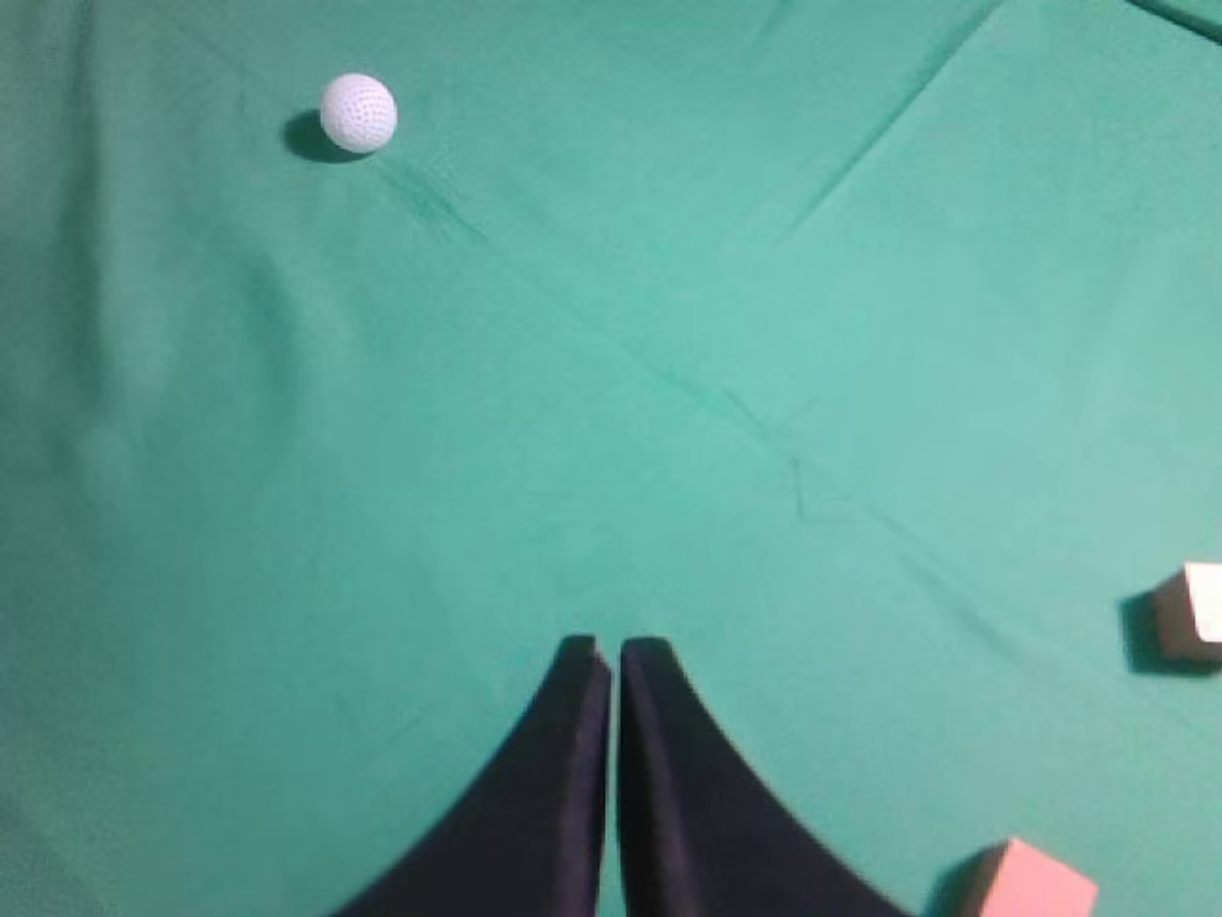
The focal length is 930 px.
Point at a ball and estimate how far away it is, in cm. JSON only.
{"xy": [356, 111], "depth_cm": 50.1}
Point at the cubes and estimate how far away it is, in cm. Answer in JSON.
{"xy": [1028, 885], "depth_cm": 31.9}
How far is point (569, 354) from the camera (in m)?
0.471
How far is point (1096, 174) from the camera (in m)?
0.511
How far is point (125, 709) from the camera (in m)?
0.391
